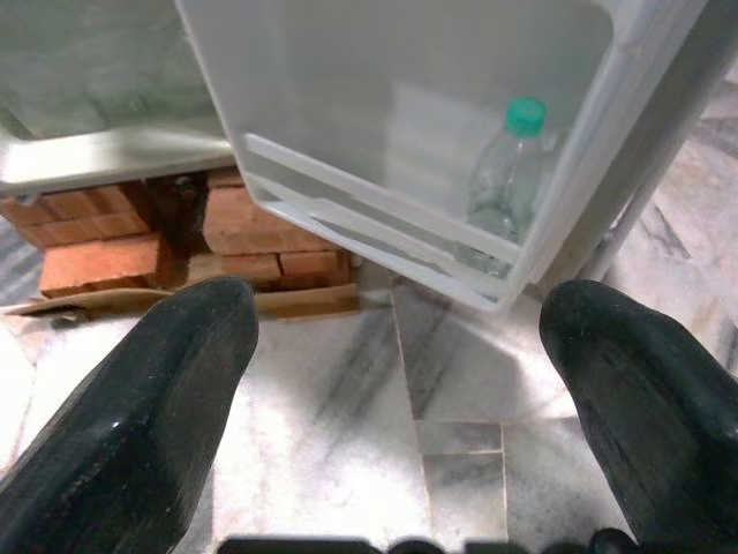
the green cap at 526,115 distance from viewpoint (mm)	365
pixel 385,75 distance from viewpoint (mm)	446
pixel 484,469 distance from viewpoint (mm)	709
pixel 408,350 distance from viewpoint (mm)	809
